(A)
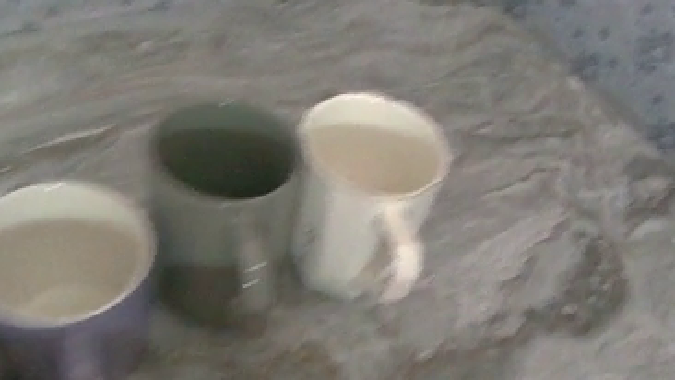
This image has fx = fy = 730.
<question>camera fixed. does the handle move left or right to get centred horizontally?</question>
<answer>Right.</answer>
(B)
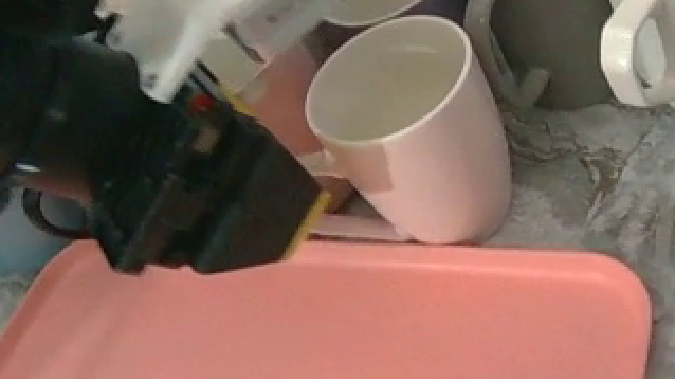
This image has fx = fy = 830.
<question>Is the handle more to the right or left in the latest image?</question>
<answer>Right.</answer>
